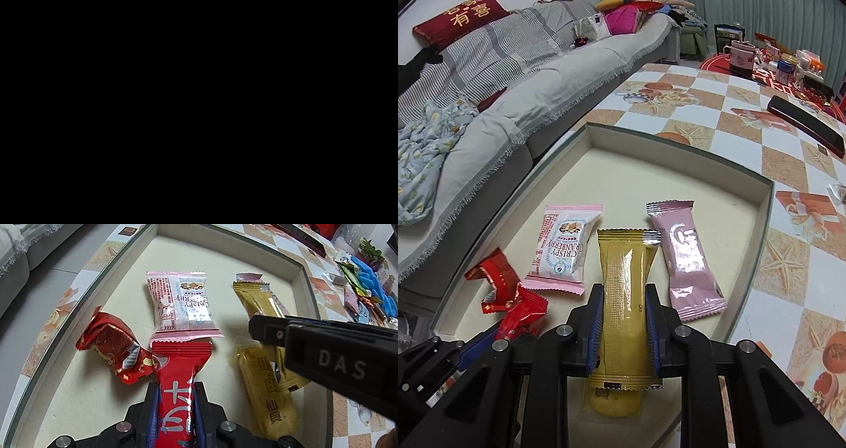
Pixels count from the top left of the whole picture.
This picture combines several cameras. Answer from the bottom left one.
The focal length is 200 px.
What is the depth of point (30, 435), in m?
0.094
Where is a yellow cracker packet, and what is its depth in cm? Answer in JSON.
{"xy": [269, 399], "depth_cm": 12.9}
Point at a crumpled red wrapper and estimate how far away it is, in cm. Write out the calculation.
Location: (114, 347)
Edge pixels: (87, 326), (152, 373)
Span in the image = √((152 - 87)² + (373 - 326)²) = 80 px
Physical span ≈ 5.0 cm
Distance from the camera = focal length × physical span / span in the image = 200 × 5.0 / 80 = 12.5 cm
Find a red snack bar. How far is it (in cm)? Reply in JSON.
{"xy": [177, 395], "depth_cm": 10.5}
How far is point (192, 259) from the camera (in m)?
0.225
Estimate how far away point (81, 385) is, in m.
0.128
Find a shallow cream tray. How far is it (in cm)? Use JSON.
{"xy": [136, 273], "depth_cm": 19.6}
